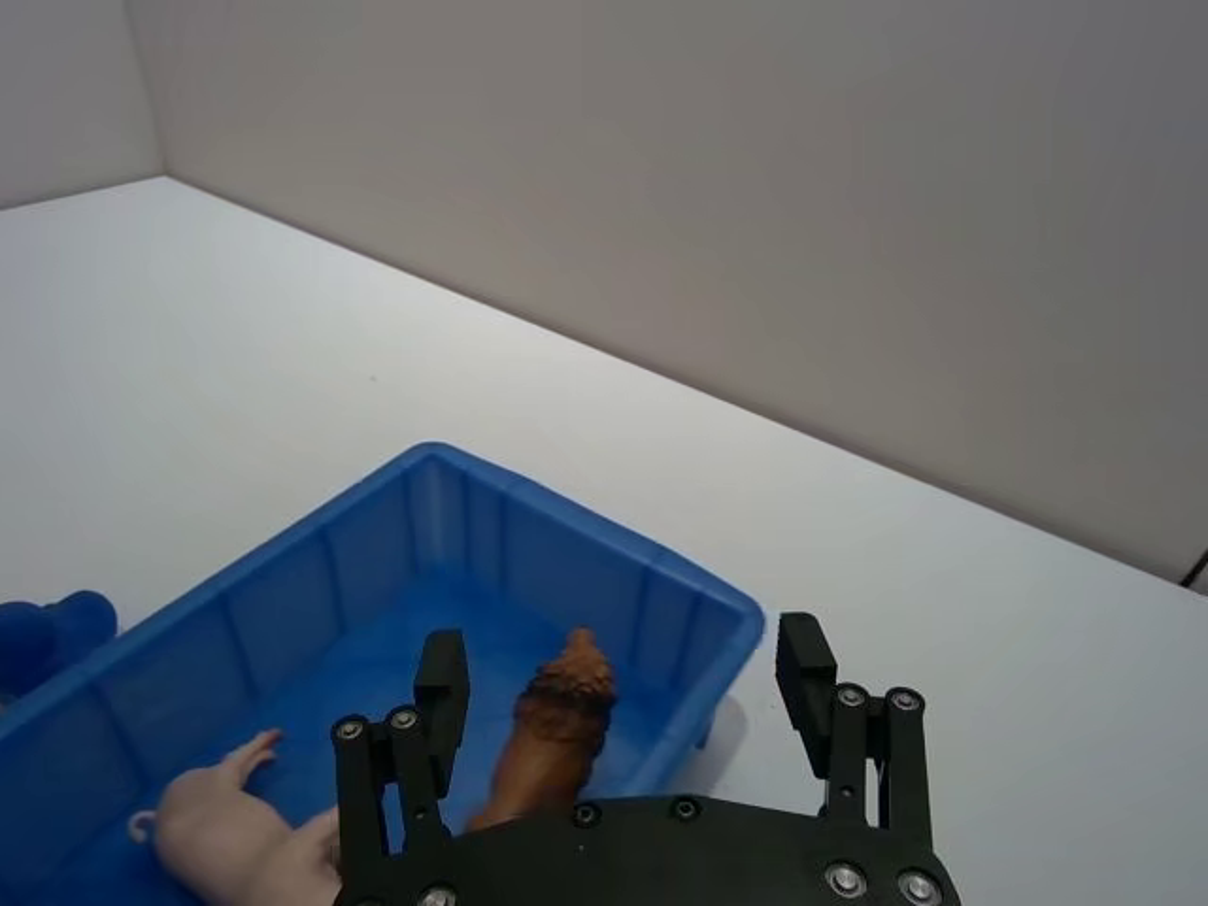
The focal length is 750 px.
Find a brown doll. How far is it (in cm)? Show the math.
Location: (559, 718)
Opposite edges: (514, 724), (595, 756)
Size in the image = √((595 − 514)² + (756 − 724)²) = 87 px
Physical size ≈ 3.0 cm
Distance = focal length × physical size / size in the image = 750 × 3.0 / 87 = 25.9 cm
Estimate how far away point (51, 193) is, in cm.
71.5
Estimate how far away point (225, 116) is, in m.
0.703
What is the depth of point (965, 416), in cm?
45.0
